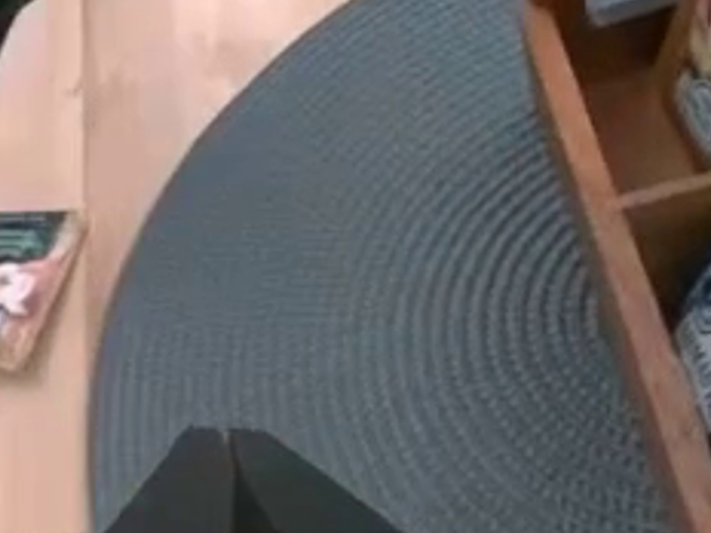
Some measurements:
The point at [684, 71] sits 30.7 centimeters from the camera.
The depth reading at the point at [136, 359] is 33.4 centimeters.
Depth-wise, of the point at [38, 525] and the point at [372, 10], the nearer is the point at [38, 525].
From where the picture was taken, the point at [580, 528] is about 27.1 centimeters away.
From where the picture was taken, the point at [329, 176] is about 35.8 centimeters away.
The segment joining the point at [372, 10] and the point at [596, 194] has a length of 16.1 centimeters.
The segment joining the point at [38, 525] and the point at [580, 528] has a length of 16.4 centimeters.
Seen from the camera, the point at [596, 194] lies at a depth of 26.9 centimeters.
